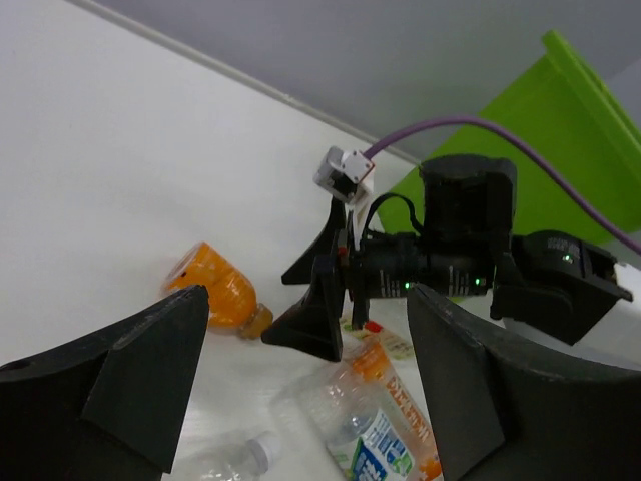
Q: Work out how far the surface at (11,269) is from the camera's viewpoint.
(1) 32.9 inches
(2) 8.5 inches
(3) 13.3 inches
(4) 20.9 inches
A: 3
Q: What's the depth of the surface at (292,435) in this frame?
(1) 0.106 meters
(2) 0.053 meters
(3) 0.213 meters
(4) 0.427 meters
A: 4
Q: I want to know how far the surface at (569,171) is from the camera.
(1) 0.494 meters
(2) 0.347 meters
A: 1
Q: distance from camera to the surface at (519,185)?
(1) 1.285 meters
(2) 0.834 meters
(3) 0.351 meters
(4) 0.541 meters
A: 4
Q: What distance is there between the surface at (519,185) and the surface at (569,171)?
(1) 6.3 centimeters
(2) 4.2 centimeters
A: 1
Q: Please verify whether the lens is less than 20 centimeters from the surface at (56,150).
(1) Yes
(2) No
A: 2
